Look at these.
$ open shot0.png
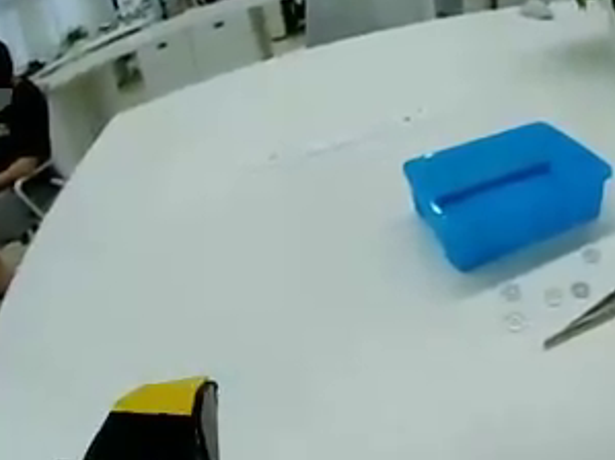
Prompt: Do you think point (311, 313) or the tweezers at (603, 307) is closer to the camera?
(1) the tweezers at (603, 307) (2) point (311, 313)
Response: 1

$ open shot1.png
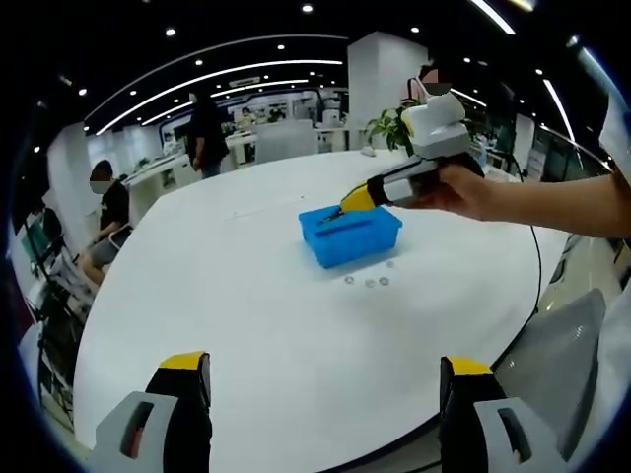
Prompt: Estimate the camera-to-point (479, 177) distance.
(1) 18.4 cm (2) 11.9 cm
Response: 1

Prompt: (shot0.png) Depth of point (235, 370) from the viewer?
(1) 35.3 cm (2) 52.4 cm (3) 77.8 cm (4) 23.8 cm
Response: 1

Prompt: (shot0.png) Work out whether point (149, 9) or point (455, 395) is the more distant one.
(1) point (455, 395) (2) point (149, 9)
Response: 2

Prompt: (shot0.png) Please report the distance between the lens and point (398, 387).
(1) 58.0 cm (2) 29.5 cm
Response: 2

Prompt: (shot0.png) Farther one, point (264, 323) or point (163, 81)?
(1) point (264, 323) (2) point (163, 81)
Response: 2

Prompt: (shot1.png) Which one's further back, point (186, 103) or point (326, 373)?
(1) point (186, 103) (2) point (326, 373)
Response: 1

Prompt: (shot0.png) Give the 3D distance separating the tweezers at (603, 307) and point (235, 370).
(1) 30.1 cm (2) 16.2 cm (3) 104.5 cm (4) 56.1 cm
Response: 1

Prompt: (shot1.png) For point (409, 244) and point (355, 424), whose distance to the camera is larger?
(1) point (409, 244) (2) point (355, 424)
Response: 1

